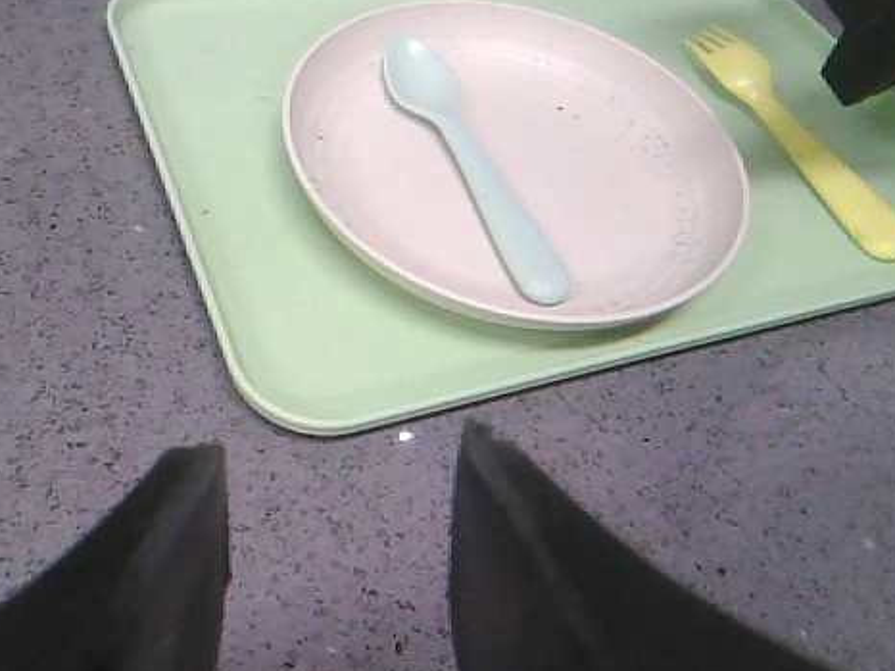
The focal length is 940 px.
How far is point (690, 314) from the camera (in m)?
0.379
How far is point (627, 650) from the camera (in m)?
0.070
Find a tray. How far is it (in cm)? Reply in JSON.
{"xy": [331, 347], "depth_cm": 34.6}
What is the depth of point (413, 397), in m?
0.335
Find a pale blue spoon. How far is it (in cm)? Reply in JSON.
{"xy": [421, 85], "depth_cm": 43.3}
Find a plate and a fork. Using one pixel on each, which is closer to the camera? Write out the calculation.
Plate: pixel (609, 149), depth ≈ 43.4 cm
Fork: pixel (732, 58), depth ≈ 50.2 cm
Compare the depths: 43.4 < 50.2
Closer to the camera: plate
